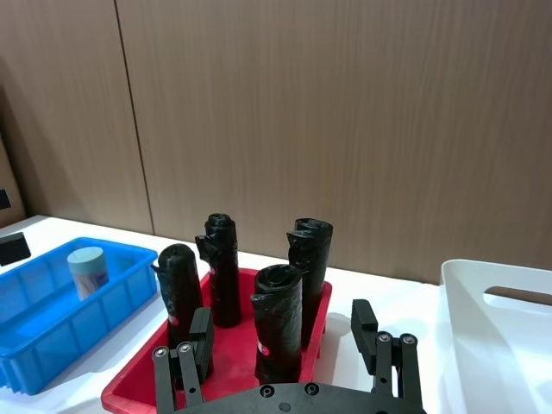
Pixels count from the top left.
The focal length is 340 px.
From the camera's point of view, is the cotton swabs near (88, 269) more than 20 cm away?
yes
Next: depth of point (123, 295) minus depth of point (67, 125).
-25.6 cm
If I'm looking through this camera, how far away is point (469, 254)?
53.5 cm
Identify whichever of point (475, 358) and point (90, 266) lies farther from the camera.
point (90, 266)
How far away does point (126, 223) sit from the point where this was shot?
78.5 cm
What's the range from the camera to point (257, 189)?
62.8 cm
